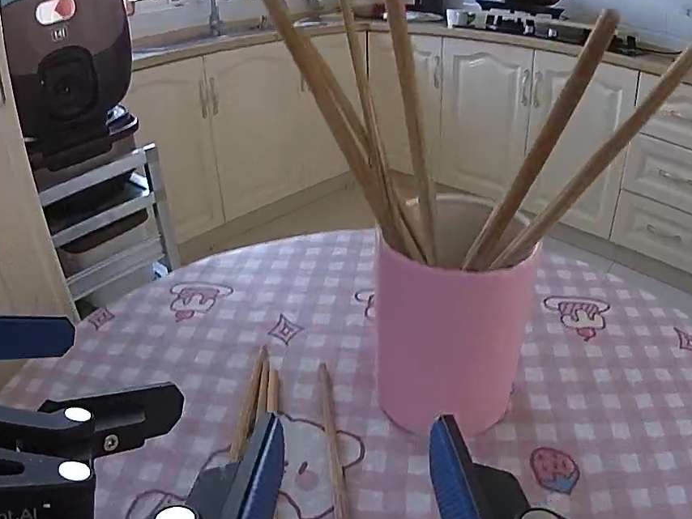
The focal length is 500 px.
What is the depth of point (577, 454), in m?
0.245
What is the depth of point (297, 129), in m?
1.938
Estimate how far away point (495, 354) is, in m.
0.230
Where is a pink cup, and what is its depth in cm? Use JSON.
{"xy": [452, 329], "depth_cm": 21.7}
